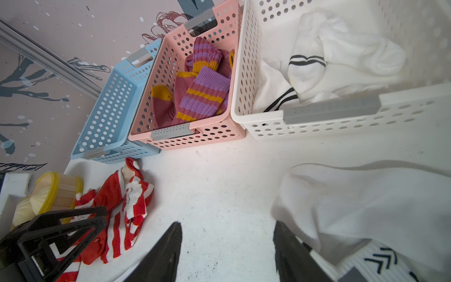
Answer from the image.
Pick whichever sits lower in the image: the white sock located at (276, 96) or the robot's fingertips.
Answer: The robot's fingertips.
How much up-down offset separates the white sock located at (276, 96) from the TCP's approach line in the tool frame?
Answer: 30 mm up.
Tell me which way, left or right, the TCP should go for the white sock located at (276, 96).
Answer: Right.
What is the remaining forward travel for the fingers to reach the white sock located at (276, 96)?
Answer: 201 mm.
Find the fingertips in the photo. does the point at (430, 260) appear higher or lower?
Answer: Lower.
